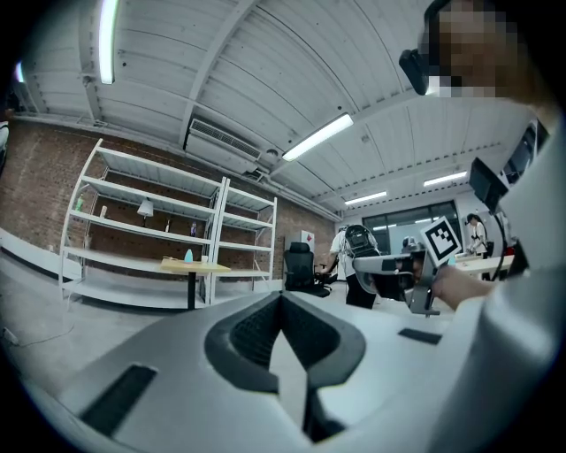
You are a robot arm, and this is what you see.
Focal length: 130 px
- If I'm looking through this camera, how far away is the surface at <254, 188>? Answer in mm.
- 2979mm.
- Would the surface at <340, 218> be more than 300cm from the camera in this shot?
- Yep.
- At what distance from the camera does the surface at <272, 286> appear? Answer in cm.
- 284.5cm.
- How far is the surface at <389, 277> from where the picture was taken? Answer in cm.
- 21.0cm.
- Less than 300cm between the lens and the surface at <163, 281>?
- Yep.
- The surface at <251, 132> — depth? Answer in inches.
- 72.1in.
